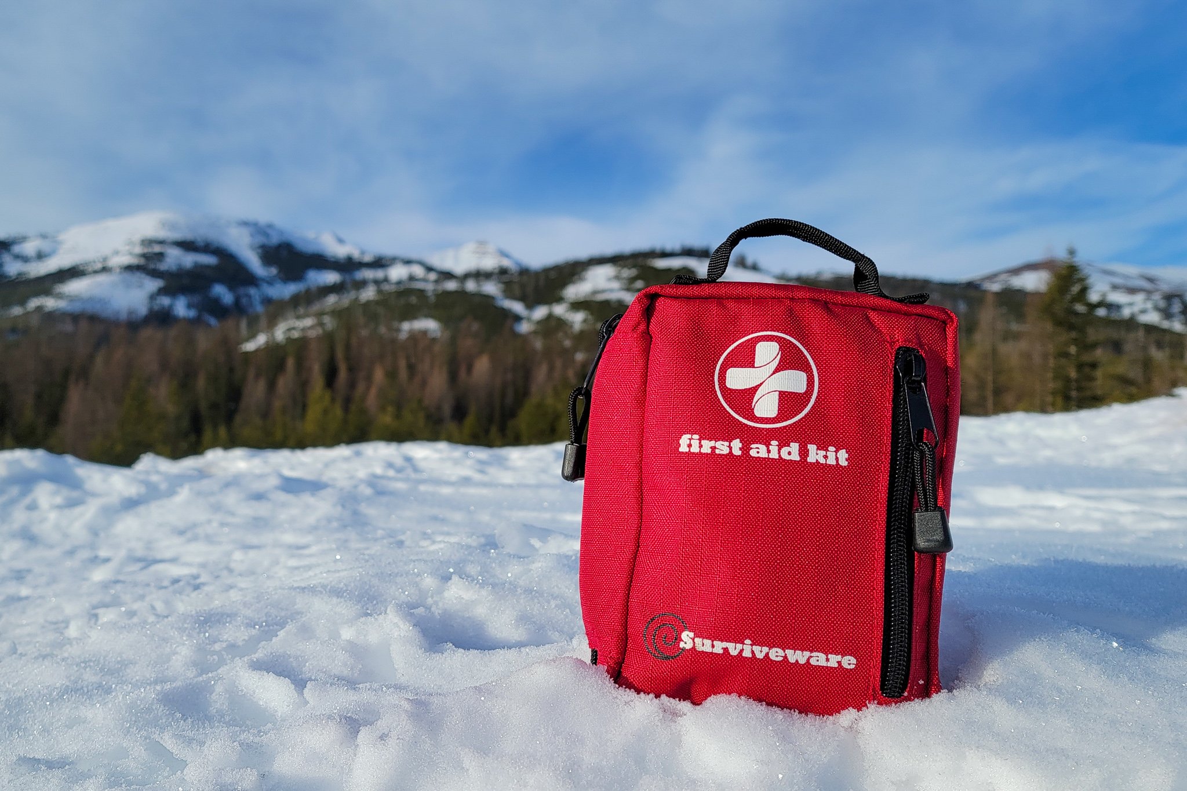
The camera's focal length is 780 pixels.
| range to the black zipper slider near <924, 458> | 0.302 m |
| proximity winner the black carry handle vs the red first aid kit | the red first aid kit |
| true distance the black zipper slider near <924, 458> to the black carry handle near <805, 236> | 0.113 m |
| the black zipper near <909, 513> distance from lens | 0.307 m |
